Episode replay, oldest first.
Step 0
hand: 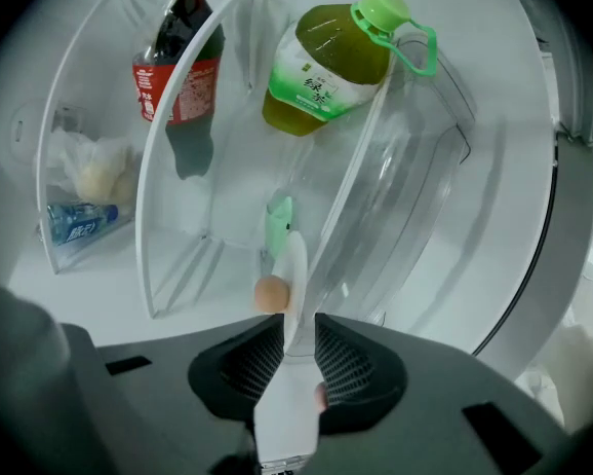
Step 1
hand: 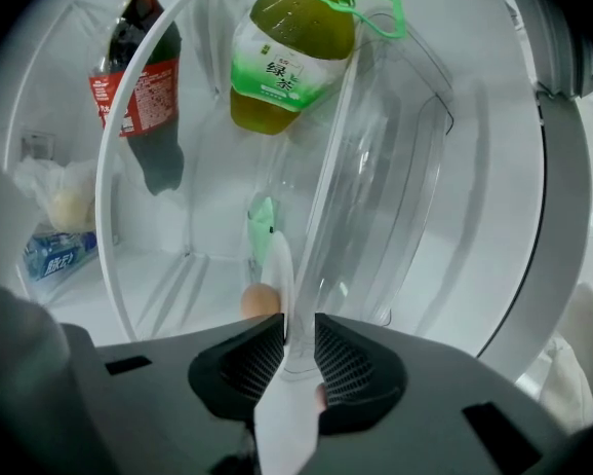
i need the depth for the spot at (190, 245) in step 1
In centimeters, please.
From where the picture was taken, the spot at (190, 245) in step 1 is about 35.1 centimetres away.
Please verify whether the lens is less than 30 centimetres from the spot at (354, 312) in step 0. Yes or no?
yes
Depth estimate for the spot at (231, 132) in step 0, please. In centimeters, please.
The distance between the lens and the spot at (231, 132) in step 0 is 32.4 centimetres.
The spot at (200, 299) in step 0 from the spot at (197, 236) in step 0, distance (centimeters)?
The Euclidean distance from the spot at (200, 299) in step 0 to the spot at (197, 236) in step 0 measures 23.0 centimetres.
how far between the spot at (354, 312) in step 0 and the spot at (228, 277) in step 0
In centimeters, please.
Going straight from the spot at (354, 312) in step 0 to the spot at (228, 277) in step 0 covers 23.0 centimetres.
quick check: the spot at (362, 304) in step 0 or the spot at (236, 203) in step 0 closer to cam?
Looking at the spot at (362, 304) in step 0 and the spot at (236, 203) in step 0, the camera sits closer to the spot at (362, 304) in step 0.
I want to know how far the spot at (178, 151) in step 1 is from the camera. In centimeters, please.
From where the picture was taken, the spot at (178, 151) in step 1 is about 20.2 centimetres away.
